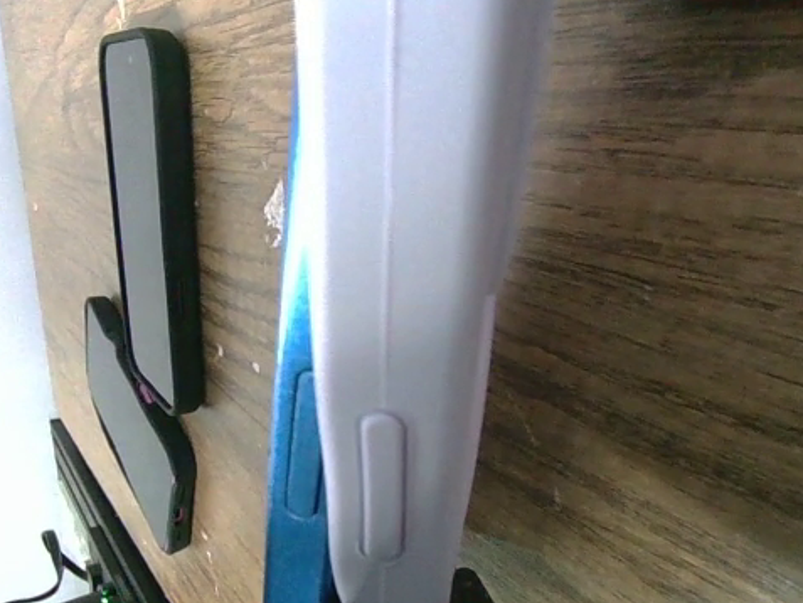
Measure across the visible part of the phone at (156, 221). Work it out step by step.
True span ≈ 14.9 cm
Opposite edges: (140, 28), (173, 413)
Span in pixels = √((173 − 140)² + (413 − 28)²) = 386 px
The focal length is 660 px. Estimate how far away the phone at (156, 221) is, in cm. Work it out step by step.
Distance from the camera = focal length × true span ÷ span in pixels = 660 × 14.9 ÷ 386 = 25.5 cm
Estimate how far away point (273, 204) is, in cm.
20.0
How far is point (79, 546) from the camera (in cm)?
66.9
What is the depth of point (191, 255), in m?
0.258
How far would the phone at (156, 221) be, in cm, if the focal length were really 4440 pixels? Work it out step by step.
Distance from the camera = focal length × true span ÷ span in pixels = 4440 × 14.9 ÷ 386 = 171.4 cm
